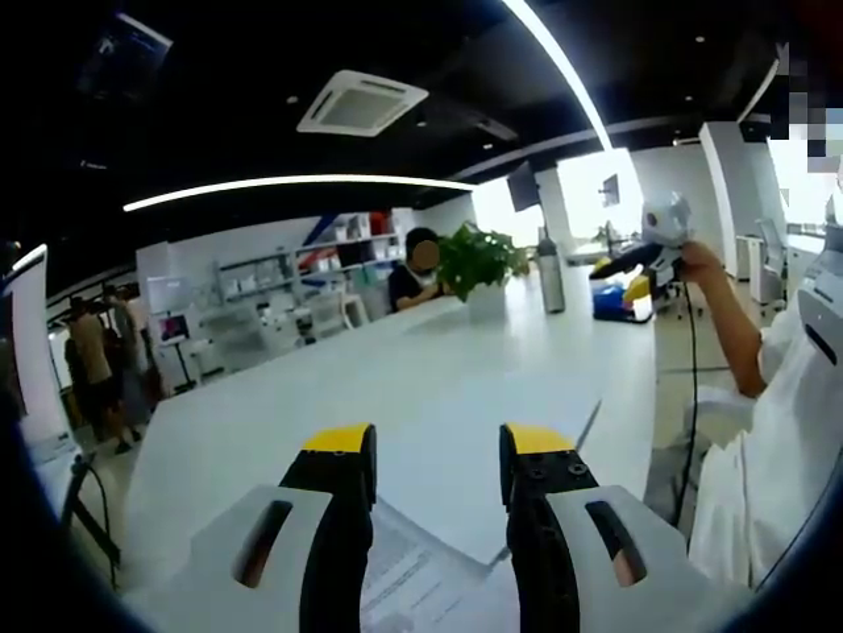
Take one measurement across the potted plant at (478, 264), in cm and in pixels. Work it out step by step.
Actual size ≈ 25.4 cm
Opposite edges: (459, 297), (497, 232)
Size in pixels = √((497 − 459)² + (297 − 232)²) = 75 px
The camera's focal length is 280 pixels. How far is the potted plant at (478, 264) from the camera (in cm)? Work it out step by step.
Distance = focal length × actual size / size in pixels = 280 × 25.4 / 75 = 94.8 cm
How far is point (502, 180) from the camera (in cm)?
552.7
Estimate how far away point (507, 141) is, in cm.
438.1
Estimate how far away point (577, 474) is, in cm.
6.5
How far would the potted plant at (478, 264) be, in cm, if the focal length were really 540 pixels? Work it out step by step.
Distance = focal length × actual size / size in pixels = 540 × 25.4 / 75 = 182.9 cm
